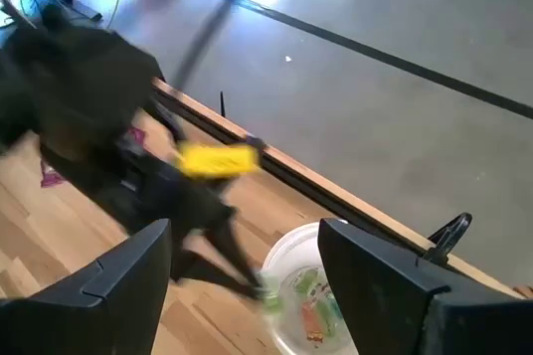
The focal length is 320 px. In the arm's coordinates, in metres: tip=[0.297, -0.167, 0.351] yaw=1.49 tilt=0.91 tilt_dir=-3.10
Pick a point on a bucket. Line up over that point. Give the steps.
Bucket: at (312, 314)
Spot straight below the gripper: (272, 332)
Error right in the image: about 0.053 m
Error up in the image: about 0.019 m
Image right, in the arm's axes = (cos(yaw), sin(yaw)) = (cos(1.49), sin(1.49)) = (0.081, 0.997)
Image up, in the arm's axes = (-sin(yaw), cos(yaw)) = (-0.997, 0.081)
Move = error right * image right + error up * image up = 0.053 * (0.081, 0.997) + 0.019 * (-0.997, 0.081) = (-0.015, 0.054) m
Goal = tip + move = (0.297, -0.167) + (-0.015, 0.054) = (0.282, -0.113) m
Distance to move = sqrt((-0.015)^2 + 0.054^2) = 0.056 m
Lined up before the move (within 0.02 m)? 0.056 >= 0.02, so no
